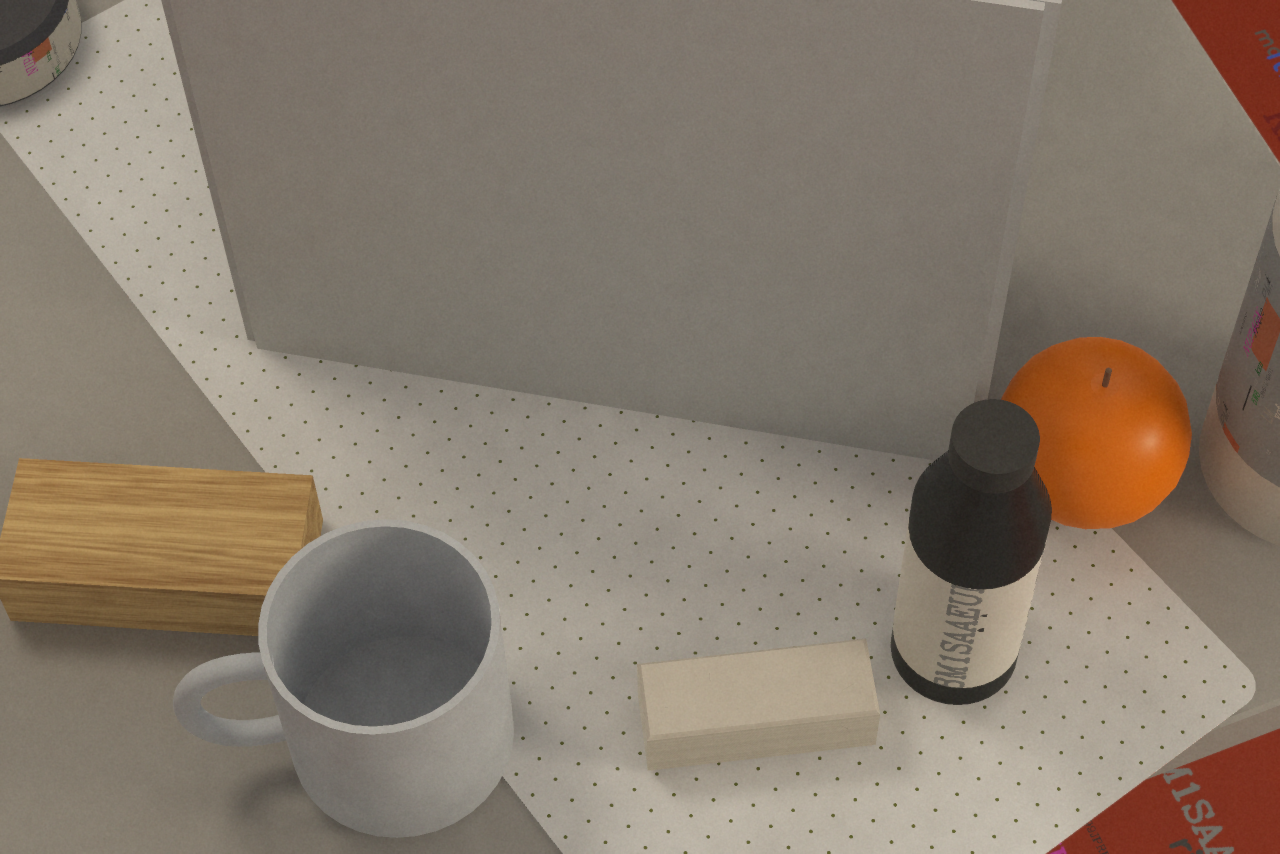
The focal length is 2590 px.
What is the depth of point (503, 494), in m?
1.052
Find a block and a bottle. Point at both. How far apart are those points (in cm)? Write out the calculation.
Block: pixel (150, 544), depth ~ 100.2 cm
Bottle: pixel (972, 557), depth ~ 90.5 cm
Difference in the image plane ~ 30.6 cm
Depth difference = 100.2 - 90.5 = 9.7 cm
Distance = sqrt(difference in the image plane**2 + depth difference**2) = sqrt(30.6**2 + 9.7**2) = 32.1 cm
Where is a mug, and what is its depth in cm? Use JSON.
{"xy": [376, 663], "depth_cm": 100.8}
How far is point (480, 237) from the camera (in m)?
0.989
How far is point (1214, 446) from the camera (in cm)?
103.3
